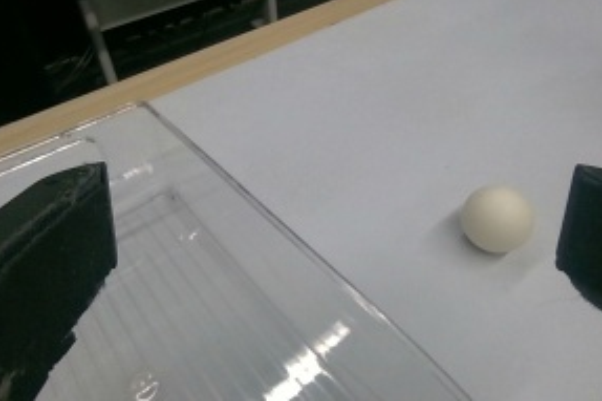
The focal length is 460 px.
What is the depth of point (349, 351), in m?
0.242
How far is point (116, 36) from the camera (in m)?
2.010
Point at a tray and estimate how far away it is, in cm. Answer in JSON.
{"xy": [198, 276], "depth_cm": 28.2}
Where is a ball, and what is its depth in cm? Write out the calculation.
Position in the image: (496, 219)
Endpoints: (472, 194), (522, 245)
Size in the image = sqrt((522 - 472)**2 + (245 - 194)**2) = 71 px
Actual size ~ 3.9 cm
Depth = focal length * actual size / size in the image = 460 * 3.9 / 71 = 25.3 cm
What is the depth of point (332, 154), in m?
0.366
